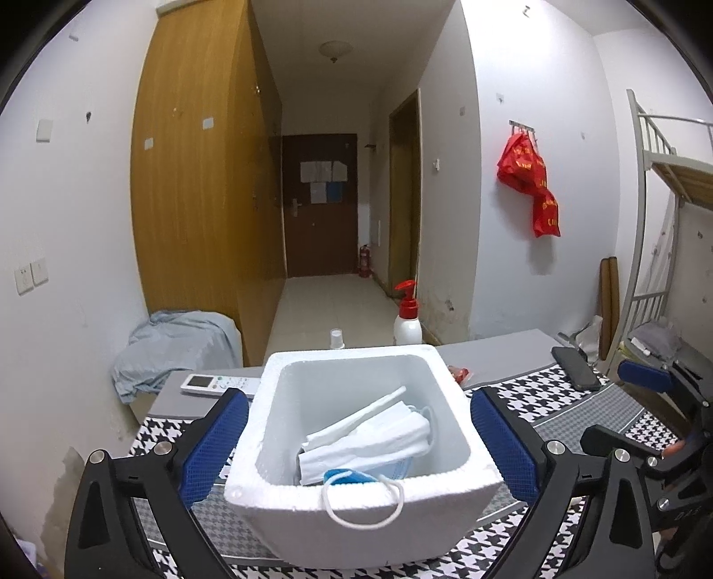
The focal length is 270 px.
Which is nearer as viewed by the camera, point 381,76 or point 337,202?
point 381,76

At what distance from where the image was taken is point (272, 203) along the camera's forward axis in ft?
8.488

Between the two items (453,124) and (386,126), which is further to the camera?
(386,126)

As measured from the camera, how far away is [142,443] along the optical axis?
0.979 feet

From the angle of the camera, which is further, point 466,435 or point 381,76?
point 381,76

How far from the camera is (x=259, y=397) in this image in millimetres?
210

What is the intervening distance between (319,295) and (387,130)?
2.045 m

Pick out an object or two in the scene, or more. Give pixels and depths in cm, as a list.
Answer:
- white foam box (356,525): 12.5 cm

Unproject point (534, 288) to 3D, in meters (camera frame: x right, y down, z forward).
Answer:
(1.111, -0.139, 1.476)

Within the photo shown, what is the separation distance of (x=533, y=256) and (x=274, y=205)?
8.404 ft

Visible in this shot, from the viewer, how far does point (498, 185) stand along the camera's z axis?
120.1cm

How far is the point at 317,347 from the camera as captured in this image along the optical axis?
210.3cm

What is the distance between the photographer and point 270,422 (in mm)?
192

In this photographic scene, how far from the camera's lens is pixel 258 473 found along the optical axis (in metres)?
0.141

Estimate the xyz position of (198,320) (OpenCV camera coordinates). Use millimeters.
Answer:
(-802, 50, 1211)

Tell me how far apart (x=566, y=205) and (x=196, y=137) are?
85.37 inches

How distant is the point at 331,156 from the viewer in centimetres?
330.8

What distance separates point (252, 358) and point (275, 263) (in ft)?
4.785
